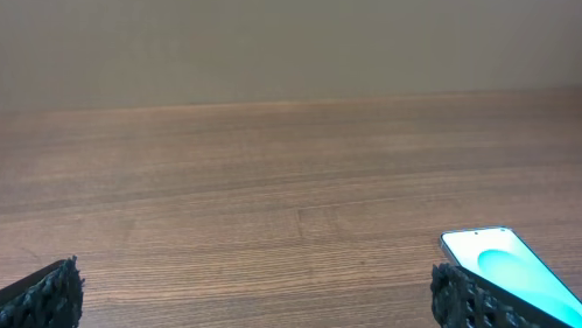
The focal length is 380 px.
Prompt: For this image, determine the depth of point x=144, y=206. I need it in m. Round it.
Response: 0.39 m

Prompt: Is point x=324, y=257 located more distant from the camera compared to point x=286, y=67? Reply YES or NO.
Response: NO

Prompt: What's the as-the-crow-flies distance from point x=324, y=257 to point x=286, y=67, in m? Round it.
Response: 0.36 m

Prompt: how far away is point x=304, y=64 from the camera in this shot
I need it in m. Round it.
Response: 0.61 m

